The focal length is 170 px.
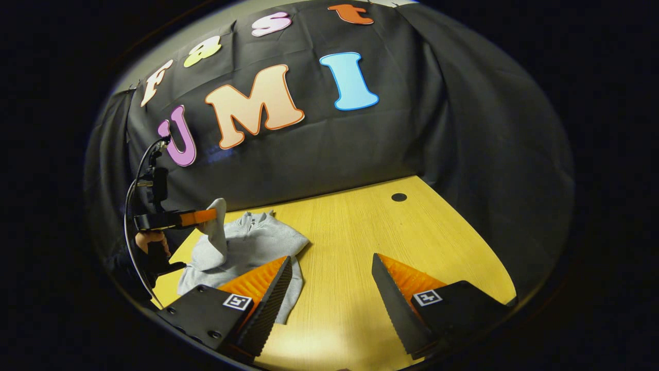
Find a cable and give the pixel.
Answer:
(135,182)

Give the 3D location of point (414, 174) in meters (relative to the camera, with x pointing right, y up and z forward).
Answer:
(0.366, 0.074, 0.650)

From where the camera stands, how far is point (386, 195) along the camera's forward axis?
57.2 centimetres

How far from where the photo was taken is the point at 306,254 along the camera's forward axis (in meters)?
0.41

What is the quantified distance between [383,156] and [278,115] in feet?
1.46

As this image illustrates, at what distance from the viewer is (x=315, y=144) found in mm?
601

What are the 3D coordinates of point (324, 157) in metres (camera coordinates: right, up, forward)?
(-0.021, 0.139, 0.623)

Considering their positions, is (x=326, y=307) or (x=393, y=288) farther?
(x=326, y=307)

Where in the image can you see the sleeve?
[216,234]

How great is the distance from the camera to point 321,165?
25.08 inches

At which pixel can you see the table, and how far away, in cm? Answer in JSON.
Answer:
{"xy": [370, 232], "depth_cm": 43.1}

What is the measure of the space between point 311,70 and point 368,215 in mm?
644

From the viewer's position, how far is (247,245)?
1.496 ft

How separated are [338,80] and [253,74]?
35.2cm

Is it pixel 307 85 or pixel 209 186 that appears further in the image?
pixel 209 186

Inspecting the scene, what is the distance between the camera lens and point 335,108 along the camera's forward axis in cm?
54.3

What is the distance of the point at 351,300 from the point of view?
25.6 cm

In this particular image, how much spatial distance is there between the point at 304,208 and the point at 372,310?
481 mm

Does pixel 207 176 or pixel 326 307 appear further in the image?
pixel 207 176

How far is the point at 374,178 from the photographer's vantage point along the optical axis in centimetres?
65.4
